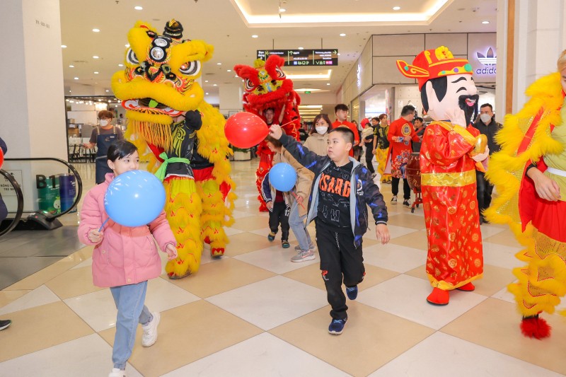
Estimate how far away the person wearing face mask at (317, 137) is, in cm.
384.6
